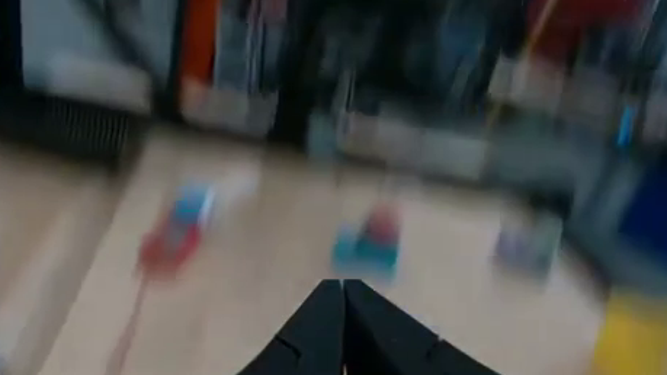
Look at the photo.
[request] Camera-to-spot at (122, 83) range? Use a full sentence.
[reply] The camera is separated from the spot at (122, 83) by 0.581 metres.
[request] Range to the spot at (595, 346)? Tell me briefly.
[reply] The spot at (595, 346) is at a depth of 0.465 metres.
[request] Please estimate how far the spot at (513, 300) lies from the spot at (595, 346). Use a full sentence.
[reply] The straight-line distance between the spot at (513, 300) and the spot at (595, 346) is 0.082 metres.
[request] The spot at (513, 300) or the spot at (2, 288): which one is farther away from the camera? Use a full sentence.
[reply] For the spot at (513, 300) versus the spot at (2, 288), the deeper object is the spot at (513, 300).
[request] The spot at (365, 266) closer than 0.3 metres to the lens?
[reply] no
